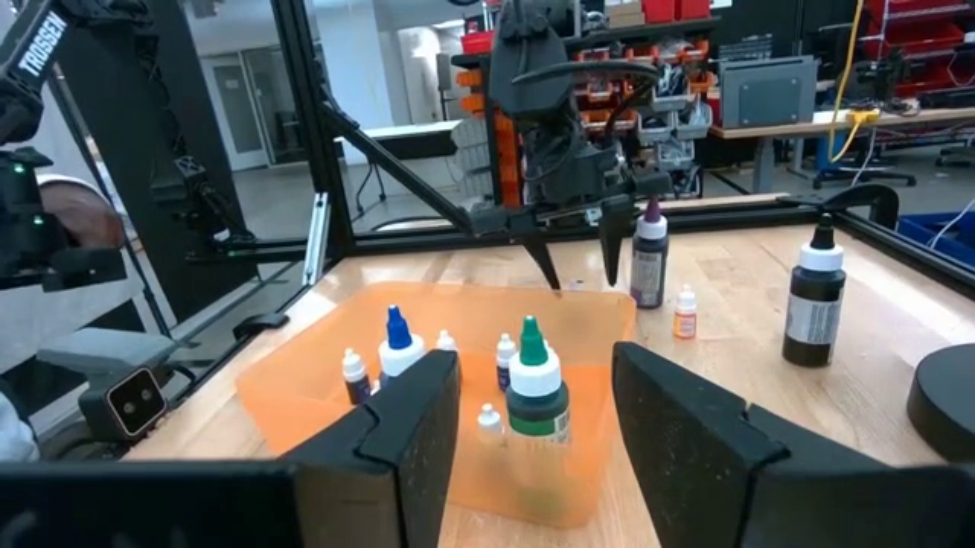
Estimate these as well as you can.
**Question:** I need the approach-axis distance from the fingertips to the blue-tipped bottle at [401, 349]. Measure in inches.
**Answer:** approx. 6.6 inches

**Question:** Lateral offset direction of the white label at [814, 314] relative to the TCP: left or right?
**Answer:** right

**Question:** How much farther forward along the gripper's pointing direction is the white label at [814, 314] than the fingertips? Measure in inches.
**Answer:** approx. 9.7 inches

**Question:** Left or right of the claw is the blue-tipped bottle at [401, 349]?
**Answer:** left

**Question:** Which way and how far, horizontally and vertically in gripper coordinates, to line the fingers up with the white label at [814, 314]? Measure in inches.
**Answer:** right: 9.4 inches / down: 4.1 inches

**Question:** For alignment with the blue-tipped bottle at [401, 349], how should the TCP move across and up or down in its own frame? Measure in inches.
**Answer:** left: 2.5 inches / down: 3.5 inches

